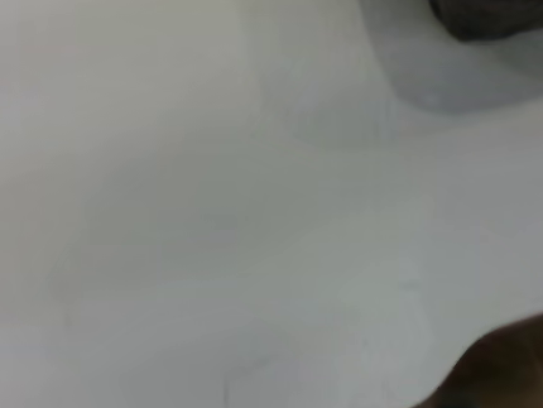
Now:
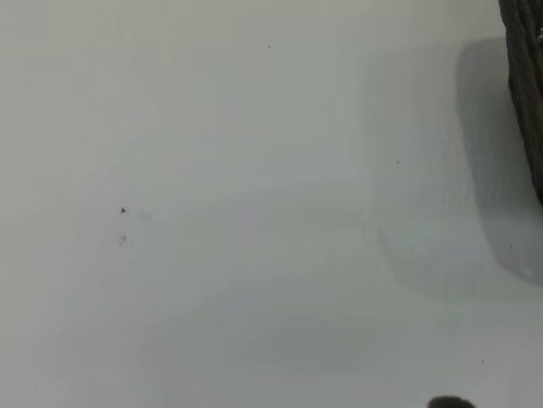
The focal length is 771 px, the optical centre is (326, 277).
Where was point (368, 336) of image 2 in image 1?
[271, 204]
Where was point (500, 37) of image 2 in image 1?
out of view
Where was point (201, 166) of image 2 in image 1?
[38, 32]
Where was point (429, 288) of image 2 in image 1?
[329, 137]
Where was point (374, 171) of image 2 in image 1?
[243, 5]
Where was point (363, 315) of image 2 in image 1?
[261, 181]
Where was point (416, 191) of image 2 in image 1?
[294, 22]
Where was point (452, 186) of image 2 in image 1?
[334, 9]
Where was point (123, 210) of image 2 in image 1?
out of view
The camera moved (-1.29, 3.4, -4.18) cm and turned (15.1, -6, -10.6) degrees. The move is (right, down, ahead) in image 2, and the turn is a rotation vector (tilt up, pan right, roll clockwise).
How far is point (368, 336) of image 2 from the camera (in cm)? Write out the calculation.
Match in image 1: (271, 204)
Lens distortion: small
Without the rotation = (271, 204) rotated by (-15.1, 6, 10.6) degrees = (347, 406)
Disparity in y = 406 - 336 = 70 px
Pixels from centre = 406 - 277 = 129 px
Depth = (focal length × move down - pixels from centre × move ahead) / disparity = (771 × 3.4 - 129 × (-4.18)) / 70 = (2621.4 - (-539.22)) / 70 = 3160.62 / 70 = 45.2 cm
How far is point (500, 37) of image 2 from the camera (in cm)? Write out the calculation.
Match in image 1: out of view, so can't triangulate
Estimated depth ≈ 56.6 cm
